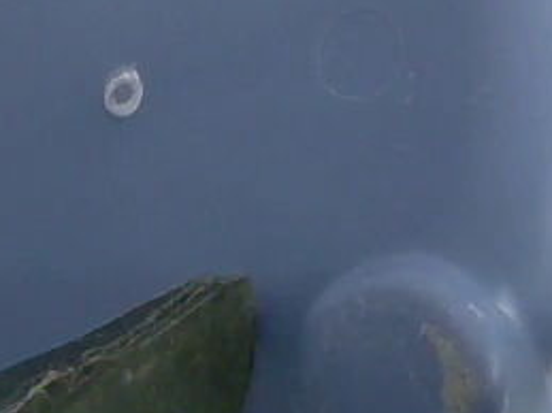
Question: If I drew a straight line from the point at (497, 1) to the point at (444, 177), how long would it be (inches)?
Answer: Around 1.1 in, point to point.

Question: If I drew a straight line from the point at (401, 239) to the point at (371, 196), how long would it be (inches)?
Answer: Around 0.3 in, point to point.

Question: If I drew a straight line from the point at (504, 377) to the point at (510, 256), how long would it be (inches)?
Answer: Around 0.7 in, point to point.

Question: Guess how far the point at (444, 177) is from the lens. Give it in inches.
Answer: Roughly 5.3 in.

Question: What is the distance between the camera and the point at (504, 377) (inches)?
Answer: About 4.9 in from the camera.

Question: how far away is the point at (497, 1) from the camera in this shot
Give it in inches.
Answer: About 5.3 in.

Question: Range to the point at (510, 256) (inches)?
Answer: It's roughly 5.1 in from the lens.

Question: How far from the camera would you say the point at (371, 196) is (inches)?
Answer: The point at (371, 196) sits about 5.5 in away.

